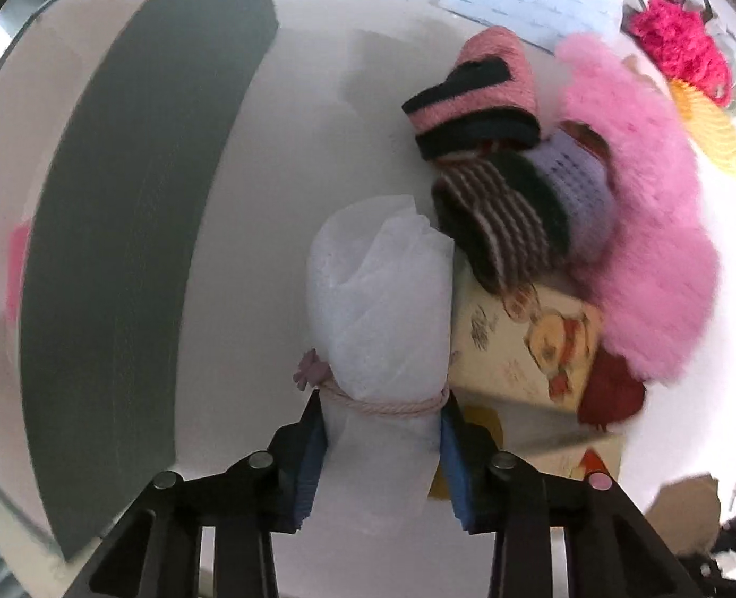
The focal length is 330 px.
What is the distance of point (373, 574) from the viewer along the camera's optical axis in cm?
14.9

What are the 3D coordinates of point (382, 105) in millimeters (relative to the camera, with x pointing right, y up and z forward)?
(8, 117, 174)

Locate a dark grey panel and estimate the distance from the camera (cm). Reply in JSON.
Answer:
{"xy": [130, 228], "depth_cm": 8.7}

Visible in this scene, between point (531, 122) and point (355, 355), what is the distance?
0.122 meters

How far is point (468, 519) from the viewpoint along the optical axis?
62mm

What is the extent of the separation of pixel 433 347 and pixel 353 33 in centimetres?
22.6

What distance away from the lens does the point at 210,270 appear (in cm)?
16.3

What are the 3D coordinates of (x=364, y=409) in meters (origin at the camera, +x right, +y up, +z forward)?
(-0.001, -0.033, 0.093)

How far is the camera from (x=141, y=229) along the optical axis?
9.4cm

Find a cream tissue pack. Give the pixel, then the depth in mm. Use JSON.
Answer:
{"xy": [529, 344], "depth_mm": 131}

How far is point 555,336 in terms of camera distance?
12.9cm

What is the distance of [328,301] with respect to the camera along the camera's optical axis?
0.088 metres

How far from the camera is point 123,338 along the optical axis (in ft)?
0.308

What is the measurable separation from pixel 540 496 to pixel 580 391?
9.6cm

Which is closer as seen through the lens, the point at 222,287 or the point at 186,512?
the point at 186,512

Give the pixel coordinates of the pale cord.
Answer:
[385, 409]

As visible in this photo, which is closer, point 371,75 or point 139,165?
point 139,165

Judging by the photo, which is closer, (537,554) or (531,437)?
(537,554)

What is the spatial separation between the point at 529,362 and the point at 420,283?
0.254 ft

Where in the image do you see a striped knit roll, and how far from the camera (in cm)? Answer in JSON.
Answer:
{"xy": [497, 222], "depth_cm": 11.2}

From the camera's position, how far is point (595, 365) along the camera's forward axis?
12.7 cm
